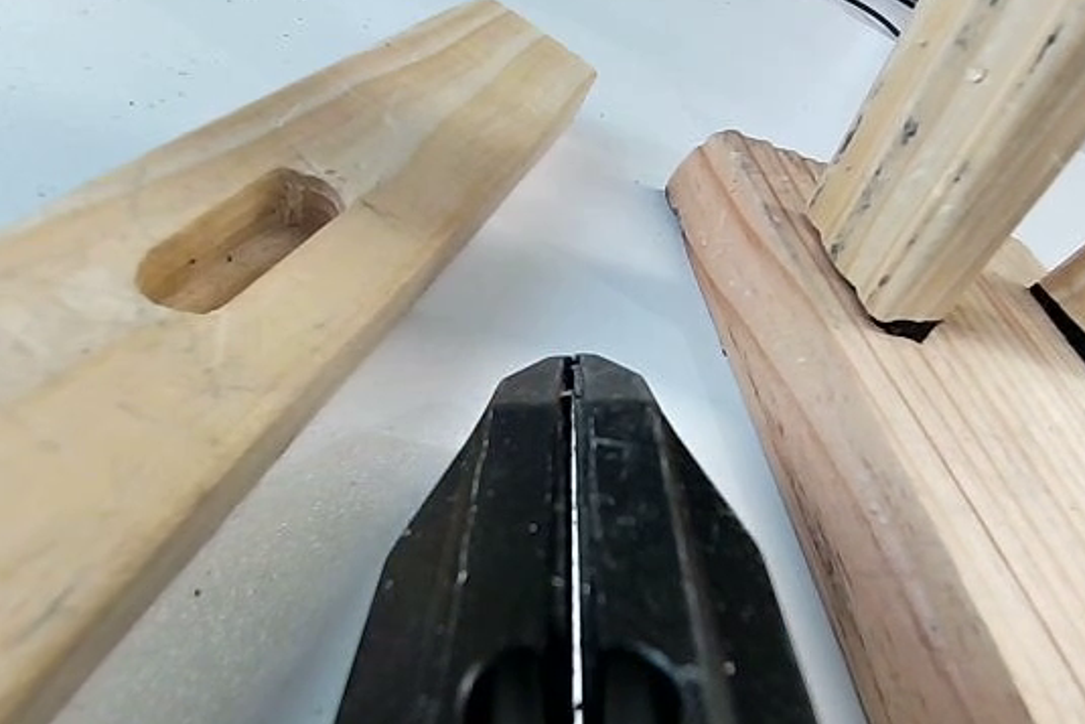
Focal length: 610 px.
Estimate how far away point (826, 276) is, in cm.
13.5
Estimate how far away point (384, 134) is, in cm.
10.8
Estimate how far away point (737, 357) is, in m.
0.143
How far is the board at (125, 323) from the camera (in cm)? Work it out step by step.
True size: about 3.9 cm
Edges: (16, 228), (276, 454)
Size in pixels = sqrt((276 - 16)^2 + (454 - 228)^2) = 344 px
Distance = focal length * true size / size in pixels = 610 * 3.9 / 344 = 6.9 cm
